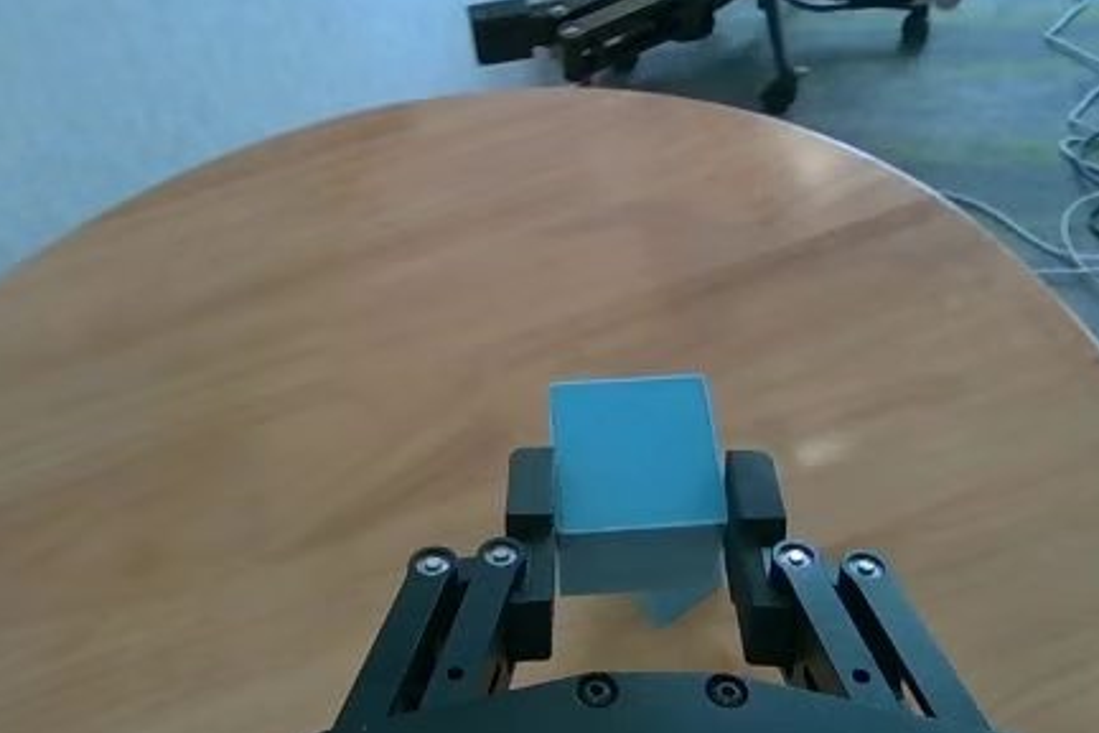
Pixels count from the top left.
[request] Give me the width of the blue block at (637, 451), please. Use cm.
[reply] ~2.8 cm
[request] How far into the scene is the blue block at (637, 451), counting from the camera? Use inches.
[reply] ~7.0 in
